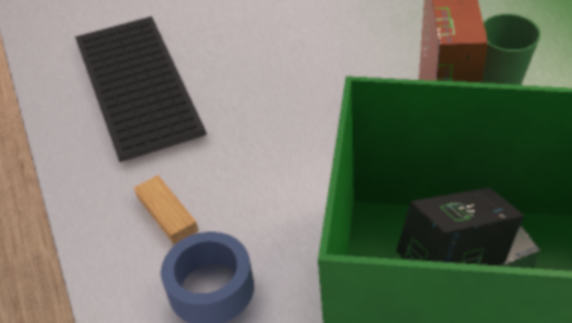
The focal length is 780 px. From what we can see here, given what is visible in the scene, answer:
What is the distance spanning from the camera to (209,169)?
1.11m

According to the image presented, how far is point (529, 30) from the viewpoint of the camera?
1140 mm

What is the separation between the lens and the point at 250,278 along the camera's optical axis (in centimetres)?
93.8

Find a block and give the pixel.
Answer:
[166,209]

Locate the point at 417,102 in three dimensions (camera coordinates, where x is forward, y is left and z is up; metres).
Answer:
(0.894, -0.154, 0.068)

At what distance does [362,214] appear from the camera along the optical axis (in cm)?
102.8

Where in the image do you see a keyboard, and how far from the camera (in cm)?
(139, 89), 121.6 cm

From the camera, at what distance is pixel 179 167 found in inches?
43.96

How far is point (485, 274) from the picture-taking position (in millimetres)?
696

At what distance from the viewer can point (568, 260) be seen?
949 mm

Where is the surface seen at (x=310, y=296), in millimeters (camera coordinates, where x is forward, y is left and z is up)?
(950, -32, -167)

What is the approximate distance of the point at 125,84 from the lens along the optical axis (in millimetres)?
1226
